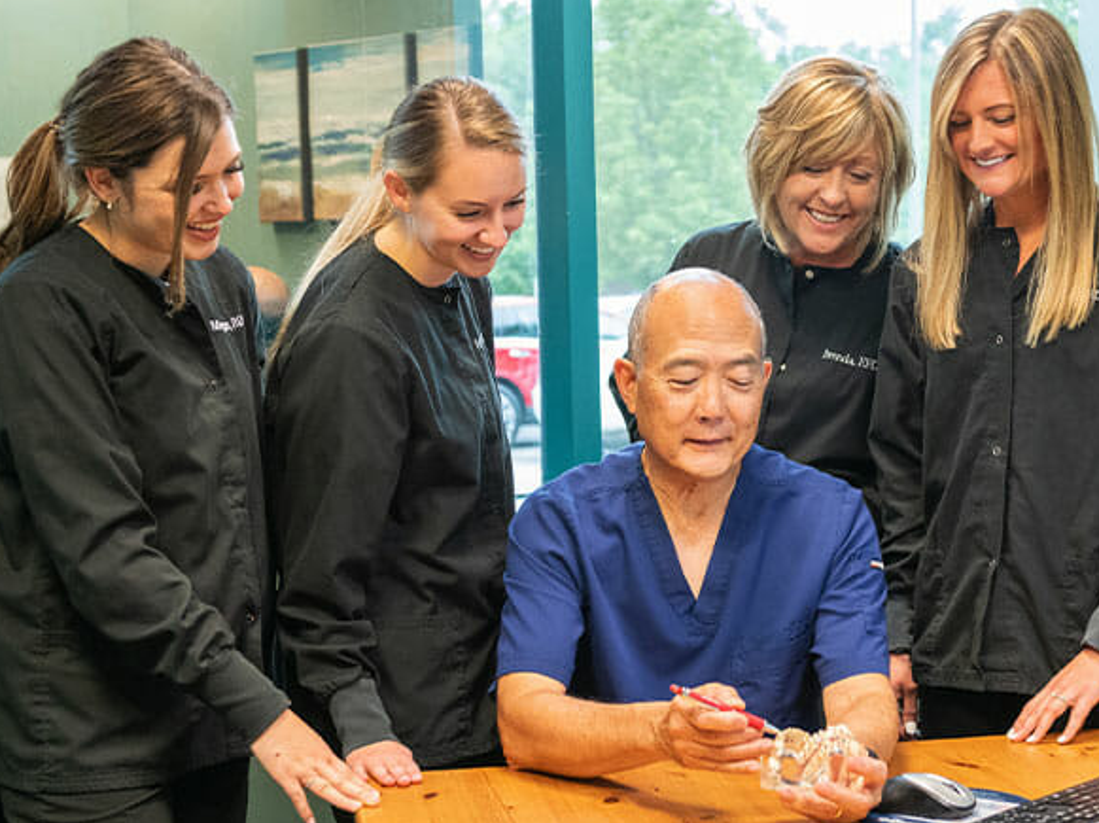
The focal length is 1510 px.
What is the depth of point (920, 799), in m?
1.847
